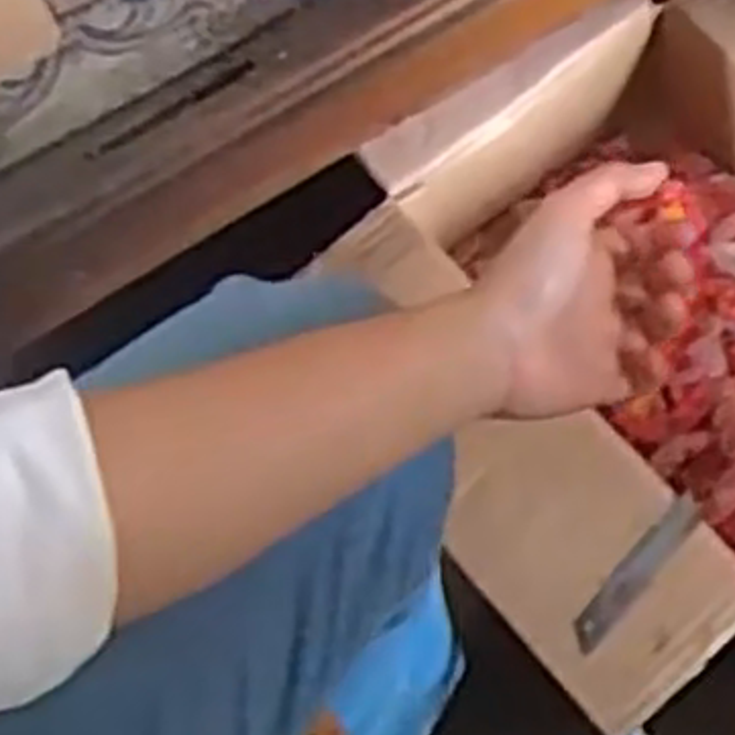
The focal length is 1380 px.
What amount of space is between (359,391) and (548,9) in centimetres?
40.3

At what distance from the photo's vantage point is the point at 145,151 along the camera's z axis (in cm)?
71.6

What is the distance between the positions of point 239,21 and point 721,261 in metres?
0.37

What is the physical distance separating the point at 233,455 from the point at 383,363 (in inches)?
2.26

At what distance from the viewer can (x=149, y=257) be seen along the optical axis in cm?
75.9

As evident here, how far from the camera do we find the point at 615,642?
2.475 ft

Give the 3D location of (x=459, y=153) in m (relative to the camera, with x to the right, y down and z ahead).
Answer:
(0.060, -0.140, 0.893)

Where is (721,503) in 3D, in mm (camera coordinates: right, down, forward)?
(223, 86, 864)

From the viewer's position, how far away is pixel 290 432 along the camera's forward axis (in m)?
0.46

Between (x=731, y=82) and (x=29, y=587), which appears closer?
(x=29, y=587)

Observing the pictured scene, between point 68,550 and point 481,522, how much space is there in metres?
0.44

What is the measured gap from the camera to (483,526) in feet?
2.72

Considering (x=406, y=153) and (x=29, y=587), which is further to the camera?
(x=406, y=153)

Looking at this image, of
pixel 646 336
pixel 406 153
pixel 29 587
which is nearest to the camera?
pixel 29 587

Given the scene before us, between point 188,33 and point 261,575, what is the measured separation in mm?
335

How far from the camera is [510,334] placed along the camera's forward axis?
0.49m

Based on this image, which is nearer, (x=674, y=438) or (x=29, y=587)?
(x=29, y=587)

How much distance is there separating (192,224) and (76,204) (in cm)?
7.1

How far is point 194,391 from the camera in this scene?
0.46 metres

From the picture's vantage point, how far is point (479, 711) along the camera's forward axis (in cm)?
86.4

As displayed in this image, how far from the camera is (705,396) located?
2.870ft

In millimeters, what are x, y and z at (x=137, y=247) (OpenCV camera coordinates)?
(-123, -65, 750)

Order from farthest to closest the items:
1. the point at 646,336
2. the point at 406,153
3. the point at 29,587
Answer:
the point at 406,153
the point at 646,336
the point at 29,587
